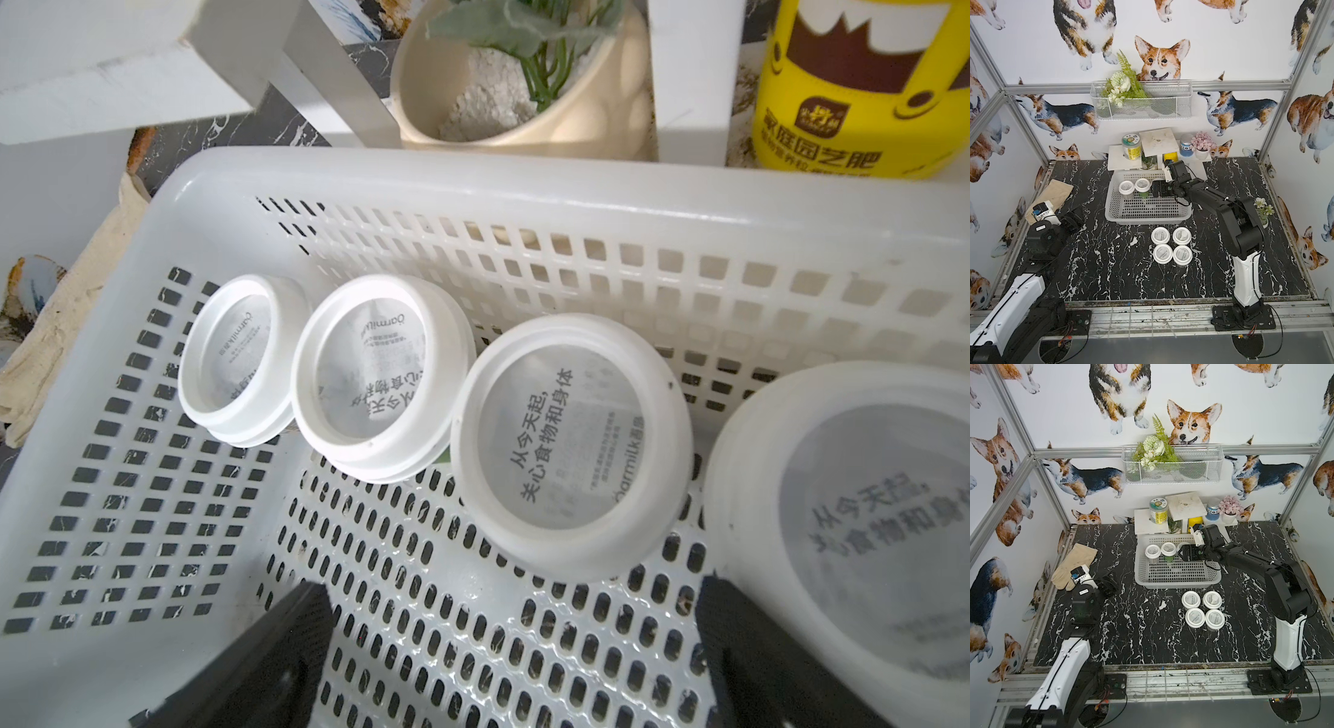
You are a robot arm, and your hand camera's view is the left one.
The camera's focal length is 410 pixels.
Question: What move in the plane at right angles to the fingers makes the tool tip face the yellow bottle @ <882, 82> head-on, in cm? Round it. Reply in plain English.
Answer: 10 centimeters to the right and 10 centimeters up.

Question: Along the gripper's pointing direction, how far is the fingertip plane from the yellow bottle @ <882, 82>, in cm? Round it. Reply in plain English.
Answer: Around 7 centimeters forward.

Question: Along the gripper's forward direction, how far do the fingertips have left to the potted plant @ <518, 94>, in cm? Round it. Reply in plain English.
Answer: Roughly 15 centimeters.

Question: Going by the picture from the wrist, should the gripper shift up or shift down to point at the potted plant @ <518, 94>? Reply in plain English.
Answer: That's a move up.

